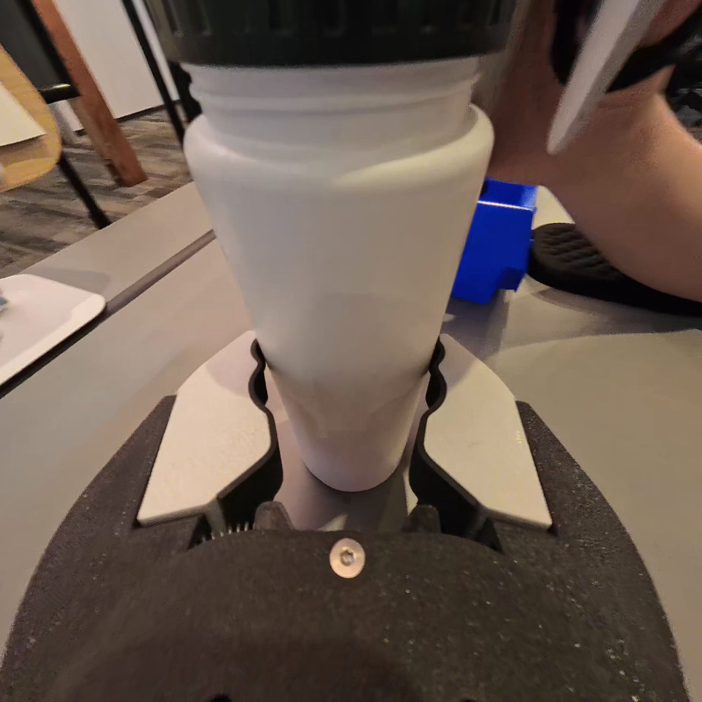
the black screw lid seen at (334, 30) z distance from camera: 0.04 meters
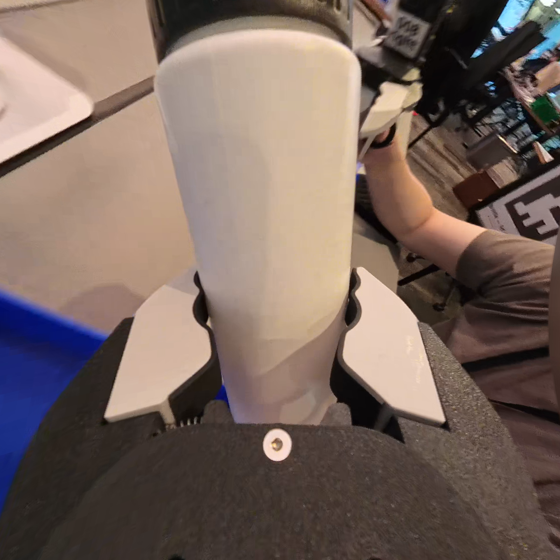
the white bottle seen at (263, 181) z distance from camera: 0.07 meters
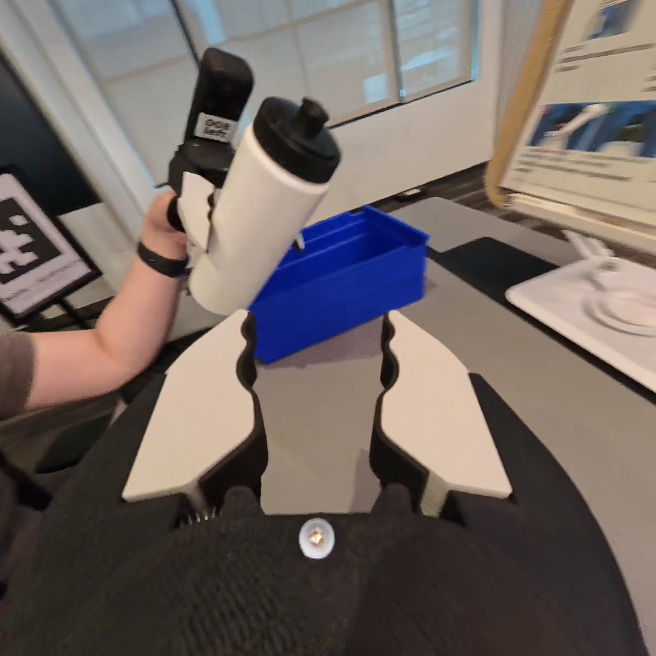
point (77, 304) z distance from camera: 2.71 meters
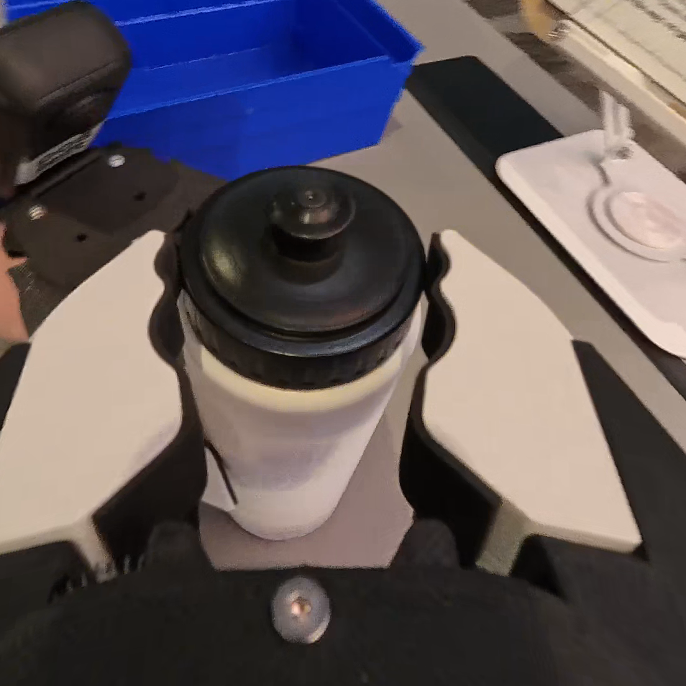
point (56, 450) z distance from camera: 0.07 meters
